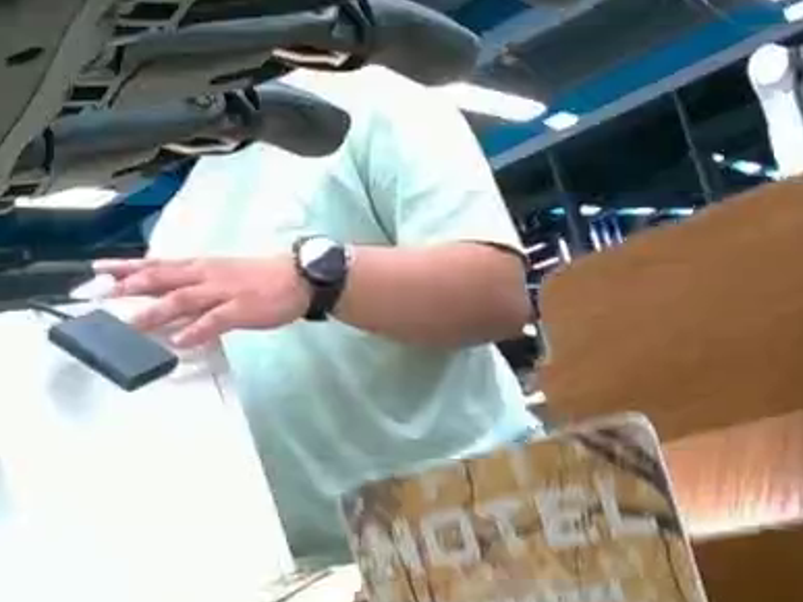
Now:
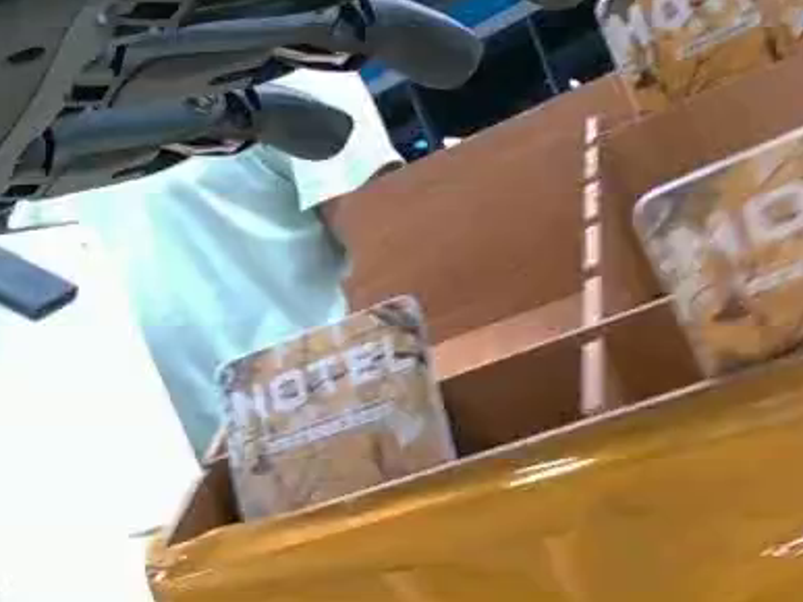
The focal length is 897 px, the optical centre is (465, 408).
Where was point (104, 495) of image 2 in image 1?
[190, 573]
